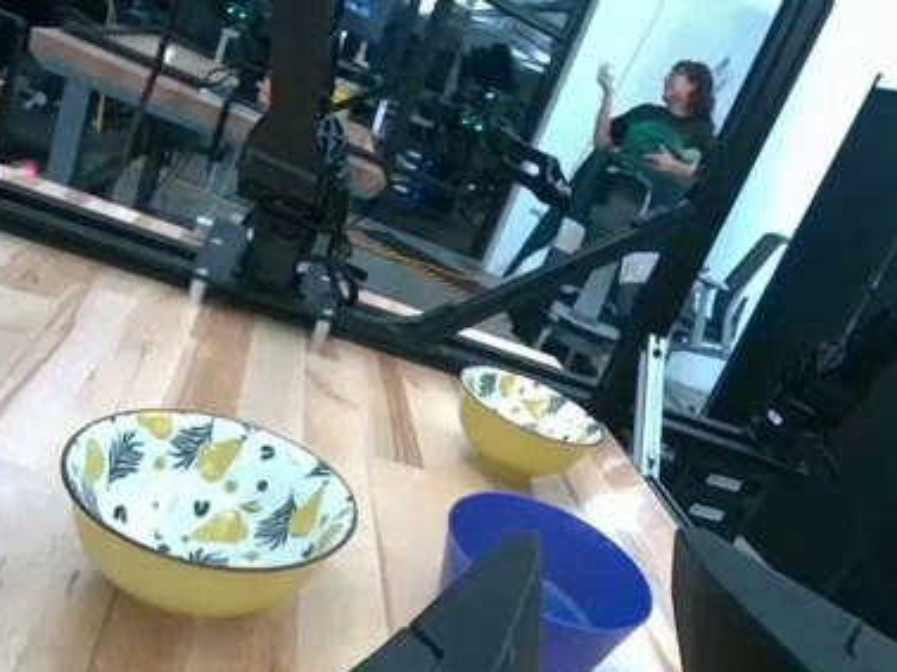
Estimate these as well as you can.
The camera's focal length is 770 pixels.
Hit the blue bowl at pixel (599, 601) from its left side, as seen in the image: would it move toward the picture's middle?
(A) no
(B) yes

A

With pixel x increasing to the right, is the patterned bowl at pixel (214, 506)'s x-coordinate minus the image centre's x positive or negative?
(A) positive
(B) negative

B

